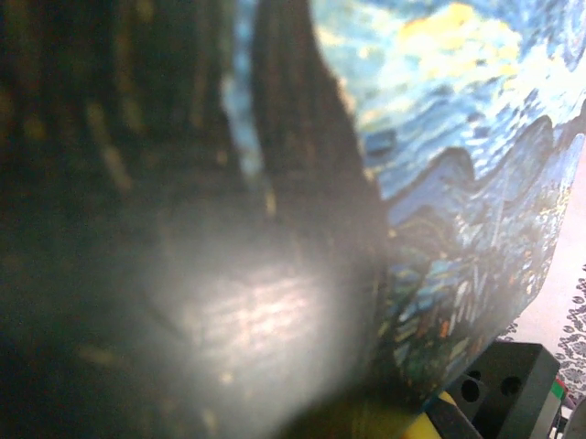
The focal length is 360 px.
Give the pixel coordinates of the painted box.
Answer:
[476, 137]

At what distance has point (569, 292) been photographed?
558 millimetres
